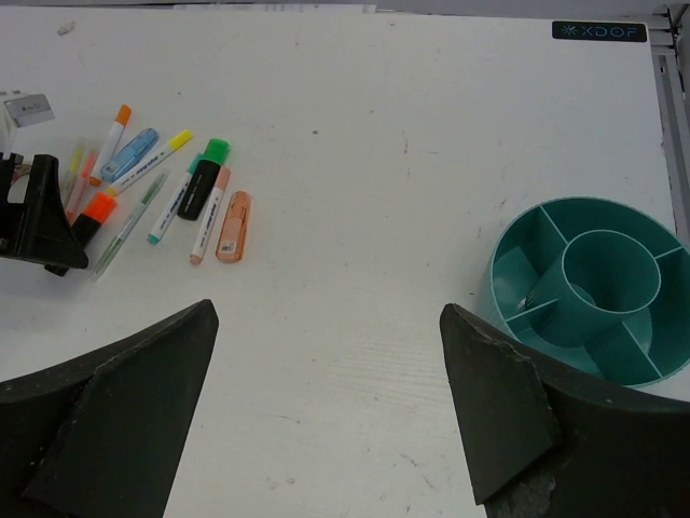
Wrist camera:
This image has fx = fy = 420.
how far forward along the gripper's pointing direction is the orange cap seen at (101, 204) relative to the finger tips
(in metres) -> 0.279 m.
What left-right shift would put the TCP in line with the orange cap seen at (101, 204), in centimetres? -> Maybe 27.9 cm to the left.
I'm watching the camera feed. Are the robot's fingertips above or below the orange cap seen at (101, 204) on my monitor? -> In the image, the robot's fingertips are below the orange cap seen at (101, 204).
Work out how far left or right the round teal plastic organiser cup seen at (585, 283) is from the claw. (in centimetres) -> Just about 21.3 cm to the right.
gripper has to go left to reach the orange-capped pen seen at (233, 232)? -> Yes.
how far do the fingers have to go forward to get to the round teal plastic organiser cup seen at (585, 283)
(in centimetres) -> I'd say 13.6 cm.
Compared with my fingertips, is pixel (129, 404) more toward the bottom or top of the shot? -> Pixel (129, 404) is closer to the bottom edge than the fingertips.
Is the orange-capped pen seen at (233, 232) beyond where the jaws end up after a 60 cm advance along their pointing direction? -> No.
